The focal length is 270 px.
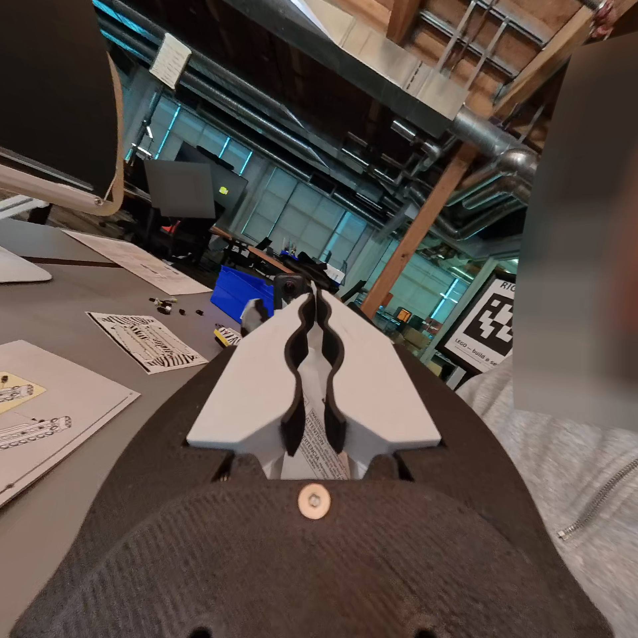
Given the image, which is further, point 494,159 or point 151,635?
point 494,159

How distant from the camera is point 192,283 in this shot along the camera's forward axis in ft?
2.539

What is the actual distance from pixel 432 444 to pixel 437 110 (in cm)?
305.1

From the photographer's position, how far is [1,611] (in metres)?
0.127

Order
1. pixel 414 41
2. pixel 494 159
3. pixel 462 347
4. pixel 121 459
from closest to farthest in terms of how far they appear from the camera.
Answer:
1. pixel 121 459
2. pixel 462 347
3. pixel 494 159
4. pixel 414 41

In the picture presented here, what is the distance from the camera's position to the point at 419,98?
2290 millimetres

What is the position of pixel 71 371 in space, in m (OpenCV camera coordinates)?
(-0.250, 0.053, 0.270)

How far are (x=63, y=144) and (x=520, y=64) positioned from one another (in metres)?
3.665

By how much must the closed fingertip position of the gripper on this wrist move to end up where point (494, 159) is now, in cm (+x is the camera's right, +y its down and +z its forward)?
(153.3, -138.5, 218.9)

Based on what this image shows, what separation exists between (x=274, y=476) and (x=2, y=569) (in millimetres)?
150

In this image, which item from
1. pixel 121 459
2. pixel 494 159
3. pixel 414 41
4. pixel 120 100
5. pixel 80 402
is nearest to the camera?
pixel 121 459

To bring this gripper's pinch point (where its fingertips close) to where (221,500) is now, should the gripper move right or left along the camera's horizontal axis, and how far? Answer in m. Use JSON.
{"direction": "left", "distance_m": 0.018}

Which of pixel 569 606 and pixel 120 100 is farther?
pixel 120 100

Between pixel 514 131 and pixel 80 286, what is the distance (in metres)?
3.748

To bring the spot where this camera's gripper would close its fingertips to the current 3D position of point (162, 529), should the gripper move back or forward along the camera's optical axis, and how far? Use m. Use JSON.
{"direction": "back", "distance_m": 0.106}

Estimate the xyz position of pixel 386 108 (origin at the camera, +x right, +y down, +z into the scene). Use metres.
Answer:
(0.863, -2.695, 3.432)

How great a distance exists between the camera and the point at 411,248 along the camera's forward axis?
3002 mm

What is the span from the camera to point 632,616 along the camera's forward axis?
0.636ft

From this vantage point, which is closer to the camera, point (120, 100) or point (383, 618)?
point (383, 618)

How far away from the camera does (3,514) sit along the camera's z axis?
6.13 inches

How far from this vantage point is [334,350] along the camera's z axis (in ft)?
0.331

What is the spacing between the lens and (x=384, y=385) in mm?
79

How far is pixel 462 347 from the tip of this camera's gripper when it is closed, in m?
0.815

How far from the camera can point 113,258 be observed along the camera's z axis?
0.610 m

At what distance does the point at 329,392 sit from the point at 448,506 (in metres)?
0.038

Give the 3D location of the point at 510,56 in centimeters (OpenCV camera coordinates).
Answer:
(173.3, -237.0, 242.1)

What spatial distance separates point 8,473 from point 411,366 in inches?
10.06
